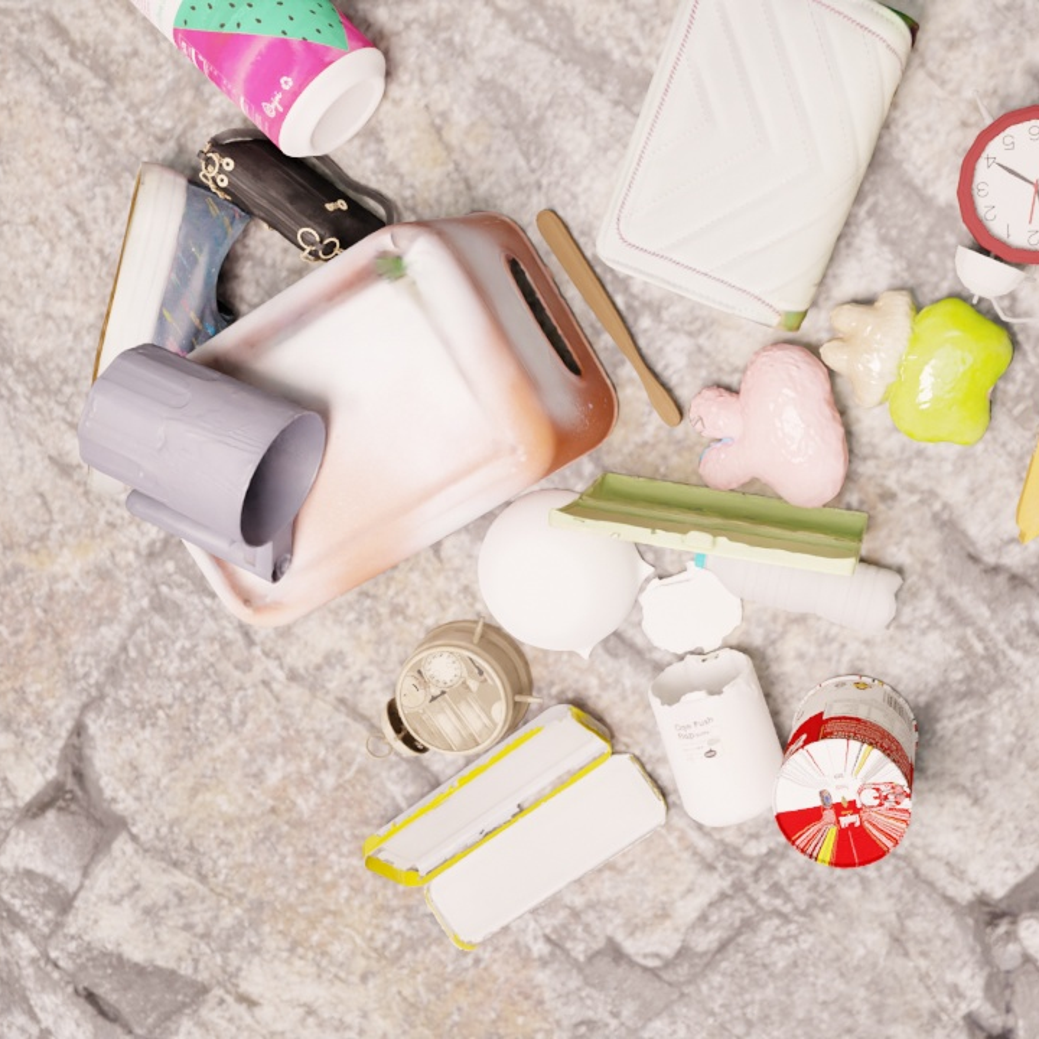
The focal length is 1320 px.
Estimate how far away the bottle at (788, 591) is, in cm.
87.9
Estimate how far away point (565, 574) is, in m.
0.88
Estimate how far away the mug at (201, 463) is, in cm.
75.3
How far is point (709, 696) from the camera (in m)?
0.85
